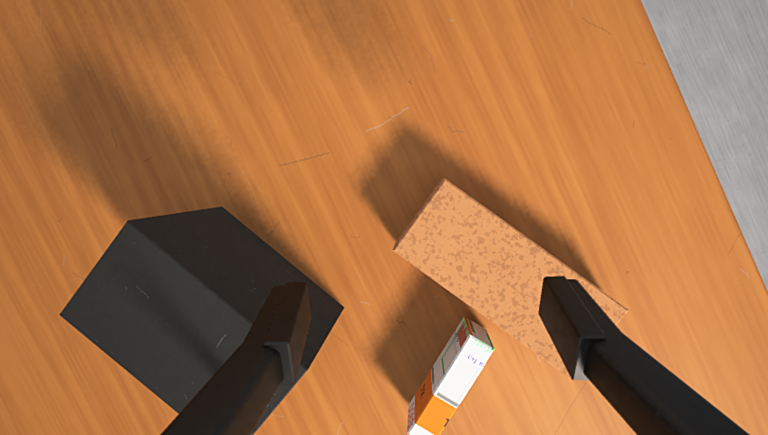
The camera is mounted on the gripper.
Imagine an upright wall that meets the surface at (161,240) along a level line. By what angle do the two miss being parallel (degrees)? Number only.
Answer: 0
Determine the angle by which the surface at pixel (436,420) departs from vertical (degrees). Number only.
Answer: 90
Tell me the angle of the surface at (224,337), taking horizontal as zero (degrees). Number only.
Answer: 0
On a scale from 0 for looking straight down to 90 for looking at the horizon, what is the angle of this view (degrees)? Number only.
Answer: 7
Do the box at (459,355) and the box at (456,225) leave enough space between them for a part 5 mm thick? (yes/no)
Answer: Yes
